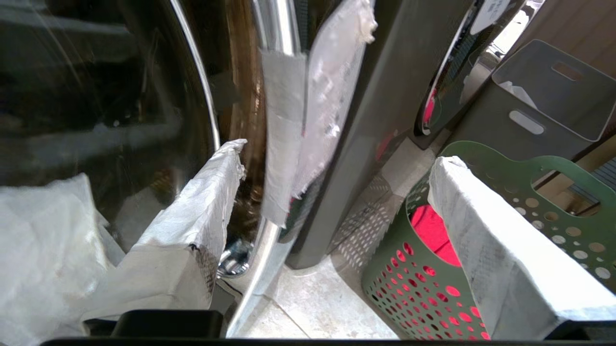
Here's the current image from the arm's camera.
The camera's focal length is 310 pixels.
camera depth of the point at (576, 239) (cm): 51.7
3D distance between the point at (562, 85) and the point at (432, 324) (cm): 81.5
the point at (562, 85) camera depth (cm): 87.5
